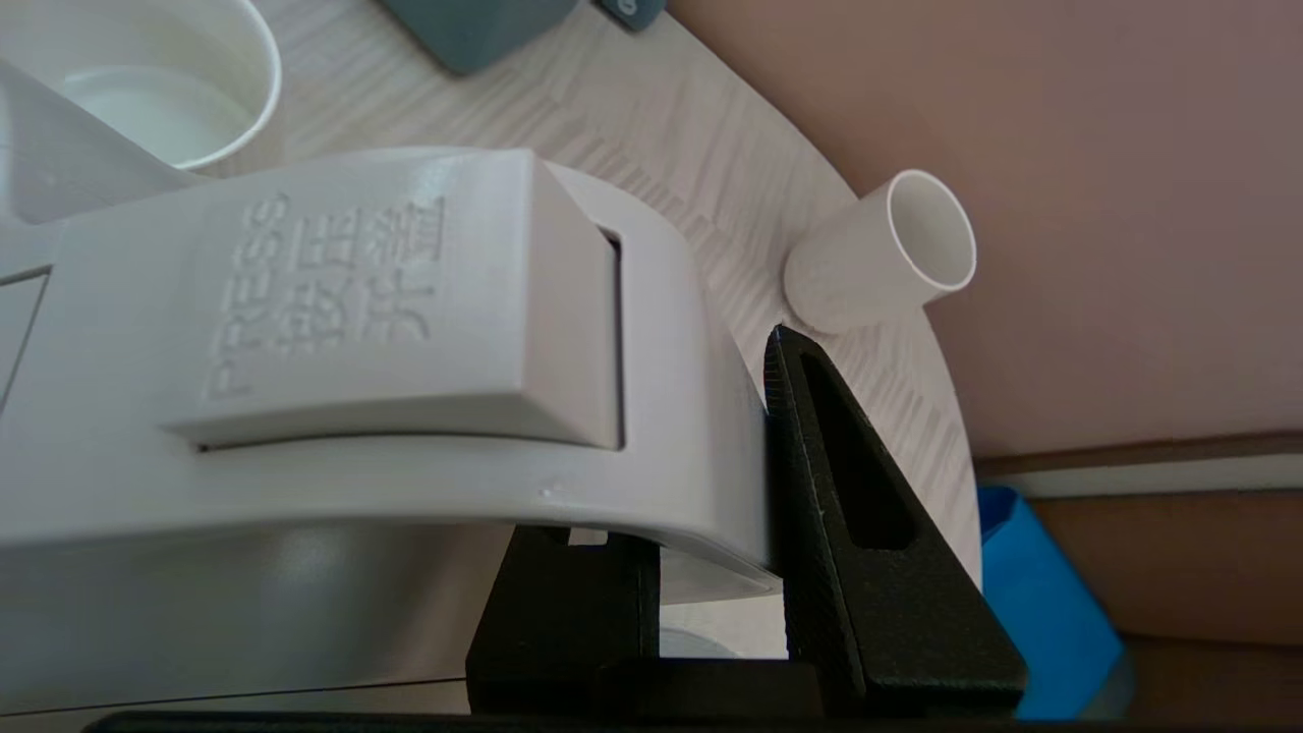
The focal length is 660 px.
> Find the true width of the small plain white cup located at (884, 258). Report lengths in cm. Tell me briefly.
7.1 cm wide.
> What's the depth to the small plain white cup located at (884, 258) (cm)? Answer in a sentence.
The camera is 37.3 cm from the small plain white cup located at (884, 258).
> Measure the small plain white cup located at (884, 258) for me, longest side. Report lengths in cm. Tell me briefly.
Around 11.6 cm long.
